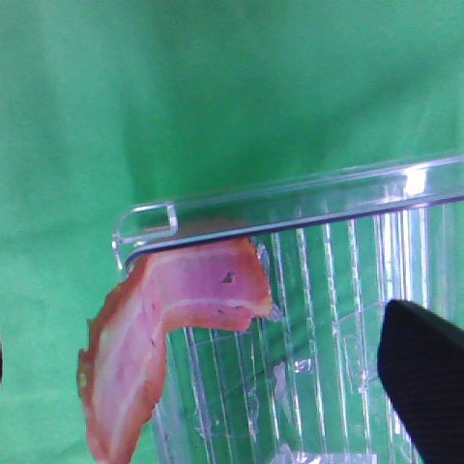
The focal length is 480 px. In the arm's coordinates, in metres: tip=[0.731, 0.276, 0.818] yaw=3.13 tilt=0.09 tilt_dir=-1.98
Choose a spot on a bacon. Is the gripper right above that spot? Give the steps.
Bacon: pixel (212, 285)
Where the gripper would land: (180, 242)
Gap right in the image ~ 0.015 m
Gap up in the image ~ -0.025 m
Image right, in the arm's axes = (cos(yaw), sin(yaw)) = (cos(3.13), sin(3.13)) = (-1.000, 0.012)
Image up, in the arm's axes = (-sin(yaw), cos(yaw)) = (-0.012, -1.000)
Move = gap right * image right + gap up * image up = 0.015 * (-1.000, 0.012) + (-0.025) * (-0.012, -1.000) = (-0.015, 0.025) m
Goal = tip + move = (0.731, 0.276) + (-0.015, 0.025) = (0.716, 0.301) m
Length of the move = sqrt((-0.015)**2 + 0.025**2) = 0.029 m
Lined up (within 0.02 m)? 0.029 >= 0.02, so no
